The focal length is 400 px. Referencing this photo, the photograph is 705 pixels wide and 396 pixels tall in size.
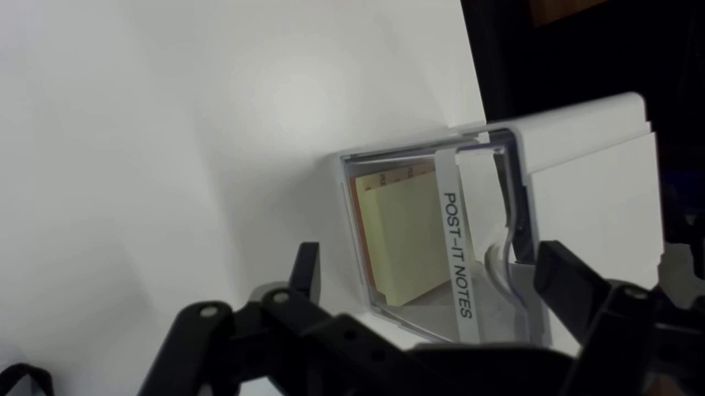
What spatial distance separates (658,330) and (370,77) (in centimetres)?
22.1

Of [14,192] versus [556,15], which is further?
[556,15]

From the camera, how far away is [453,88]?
324mm

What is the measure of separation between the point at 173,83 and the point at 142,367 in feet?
0.472

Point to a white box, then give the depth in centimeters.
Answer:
(600, 203), 18.4 centimeters

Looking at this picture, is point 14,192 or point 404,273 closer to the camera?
point 14,192

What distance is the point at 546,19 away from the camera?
150.7 centimetres

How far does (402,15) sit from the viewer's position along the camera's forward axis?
0.961 ft

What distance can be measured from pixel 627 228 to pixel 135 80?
0.253 meters

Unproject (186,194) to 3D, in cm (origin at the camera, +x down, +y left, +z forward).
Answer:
(-0.3, 8.8, 21.1)

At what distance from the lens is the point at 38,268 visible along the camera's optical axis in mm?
176

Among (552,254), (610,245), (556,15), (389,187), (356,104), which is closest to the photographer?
(552,254)

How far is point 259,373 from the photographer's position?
116 millimetres

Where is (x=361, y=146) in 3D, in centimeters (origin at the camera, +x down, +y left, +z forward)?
(-3.7, -0.4, 27.4)

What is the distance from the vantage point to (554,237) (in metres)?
0.164

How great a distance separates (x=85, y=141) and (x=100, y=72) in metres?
0.033

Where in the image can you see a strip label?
(456, 236)

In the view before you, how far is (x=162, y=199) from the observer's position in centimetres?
20.4

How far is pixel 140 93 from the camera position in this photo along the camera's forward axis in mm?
197
